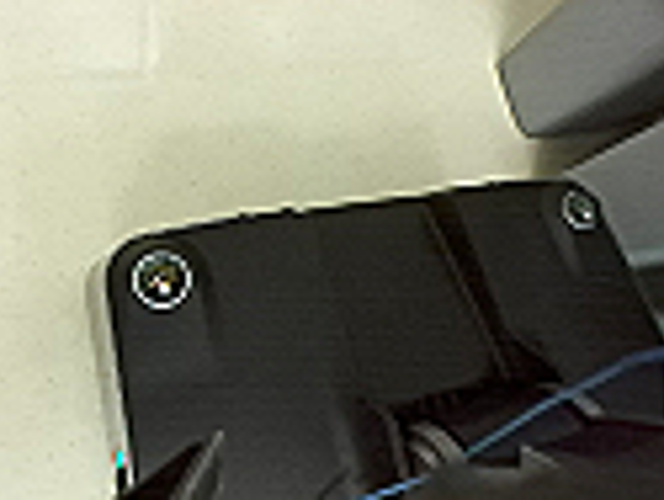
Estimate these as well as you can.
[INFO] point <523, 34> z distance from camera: 114.3 cm
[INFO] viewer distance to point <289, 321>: 48.0 cm
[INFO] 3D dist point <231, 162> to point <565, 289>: 53.8 cm
